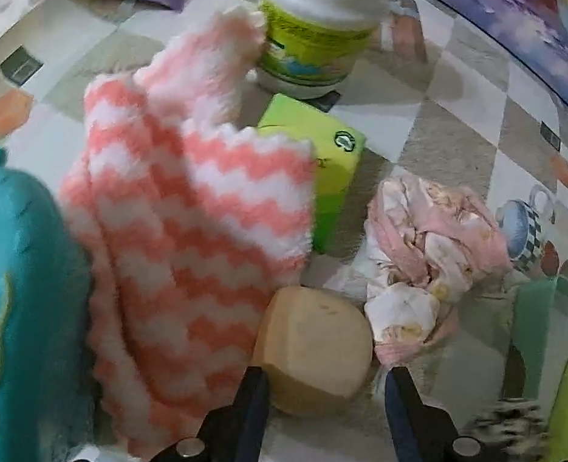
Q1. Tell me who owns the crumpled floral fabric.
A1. The photo can't show who owns it.

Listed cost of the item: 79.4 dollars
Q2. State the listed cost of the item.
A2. 79.4 dollars

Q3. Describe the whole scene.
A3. Assorted items are spread over a checkered surface, including a fuzzy zigzag-striped cloth, a crumpled floral fabric piece, a rounded tan object and a green box. A teal object fills part of the left side, and a container with a green label stands at the top. Dark gripper fingers reach in from the bottom edge near the tan object.

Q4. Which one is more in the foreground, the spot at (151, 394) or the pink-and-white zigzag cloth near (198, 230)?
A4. It's the spot at (151, 394).

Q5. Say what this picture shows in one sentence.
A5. A gripper is positioned near a rounded tan object on a cluttered checkered surface, with cloths and a green box around it.

